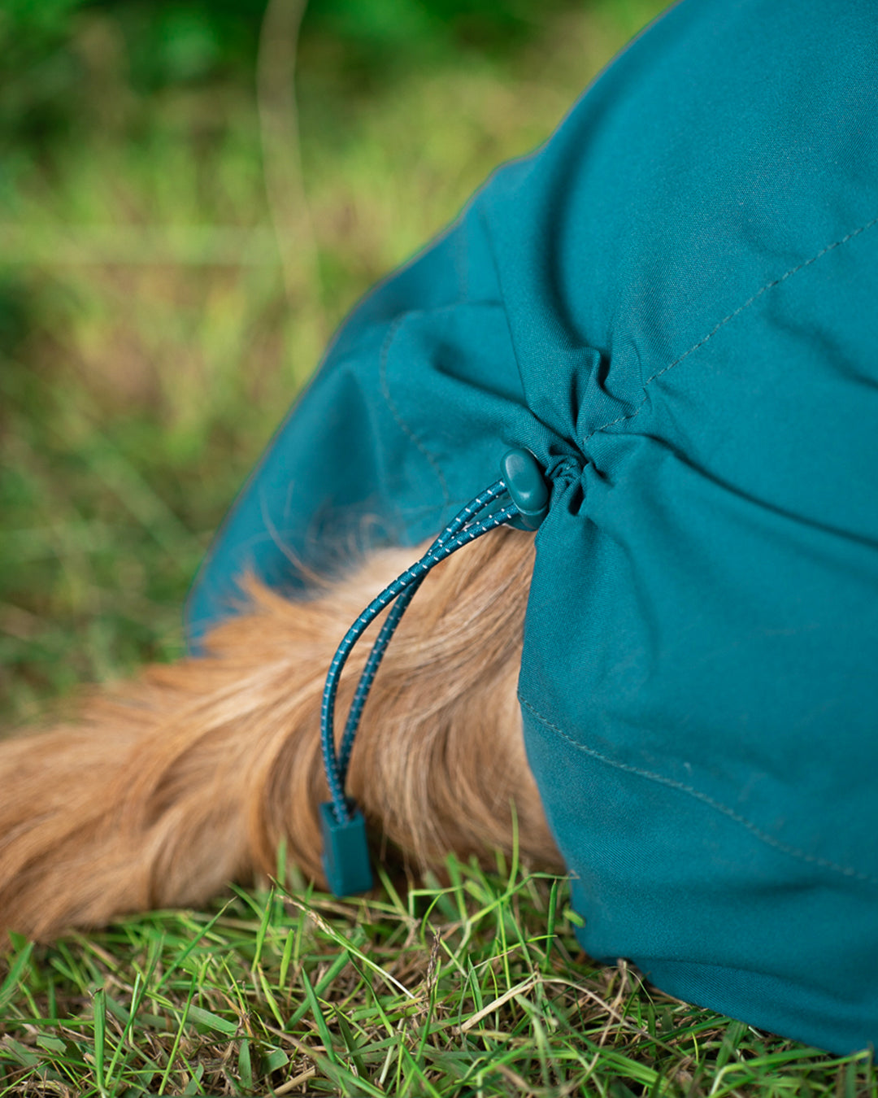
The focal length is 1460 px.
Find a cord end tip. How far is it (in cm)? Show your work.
Position in the image: (345, 852)
Edges: (329, 800), (353, 895)
Size in pixels = √((353 − 329)² + (895 − 800)²) = 98 px
Real size ≈ 2.2 cm
Distance = focal length × real size ÷ size in pixels = 1460 × 2.2 ÷ 98 = 32.8 cm
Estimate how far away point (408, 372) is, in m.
0.303
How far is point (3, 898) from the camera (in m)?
0.339
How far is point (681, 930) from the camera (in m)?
0.284
